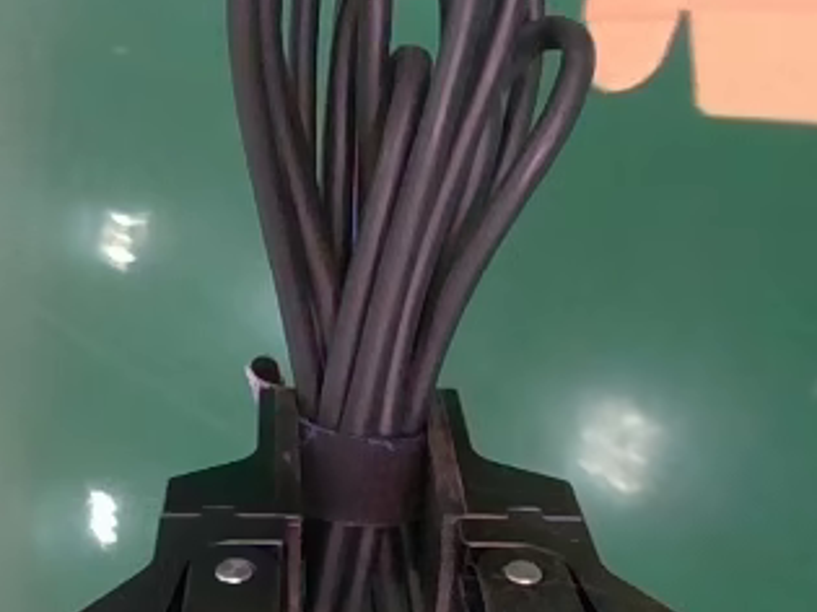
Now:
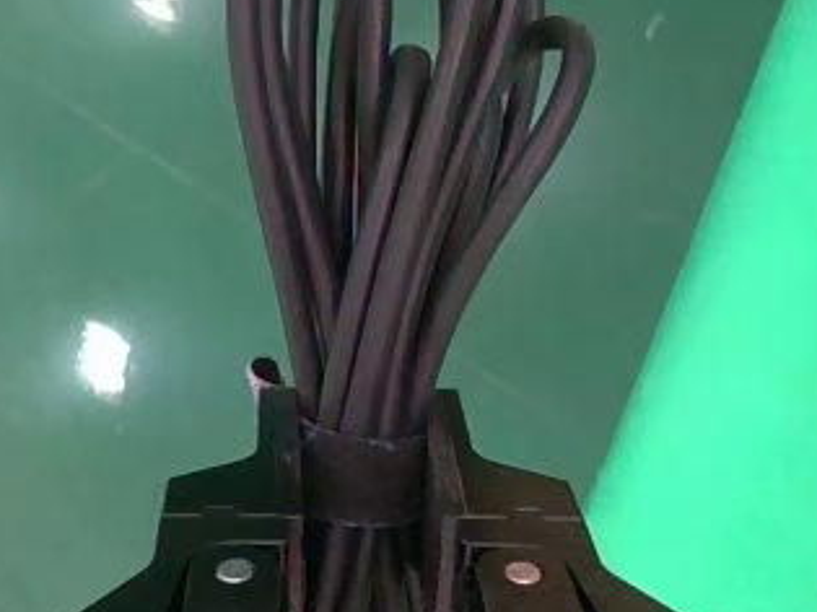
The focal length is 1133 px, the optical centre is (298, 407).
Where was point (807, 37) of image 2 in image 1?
out of view
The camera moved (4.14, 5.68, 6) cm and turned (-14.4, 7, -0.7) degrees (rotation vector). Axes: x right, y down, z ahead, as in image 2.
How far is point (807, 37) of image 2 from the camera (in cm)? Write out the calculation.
Same point in image 1: out of view, so can't triangulate
Depth by eye ≈ 38.6 cm
